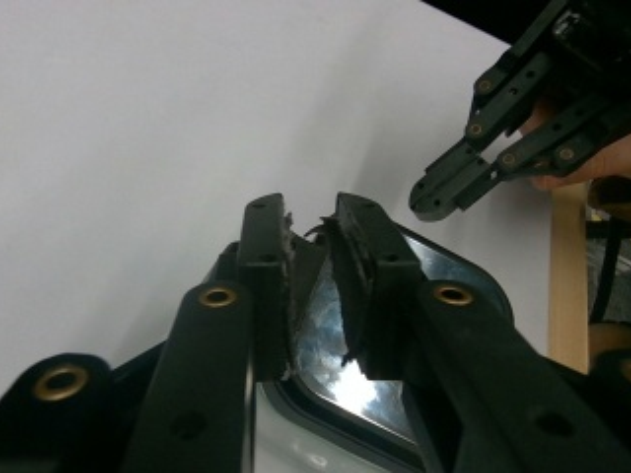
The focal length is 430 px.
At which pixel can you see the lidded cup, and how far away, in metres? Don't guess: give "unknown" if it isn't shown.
unknown
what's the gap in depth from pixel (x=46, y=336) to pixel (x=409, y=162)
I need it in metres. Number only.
0.135
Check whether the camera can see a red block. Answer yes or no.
No.
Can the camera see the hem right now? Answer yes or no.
No.
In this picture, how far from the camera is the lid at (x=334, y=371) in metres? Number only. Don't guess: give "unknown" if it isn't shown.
0.124
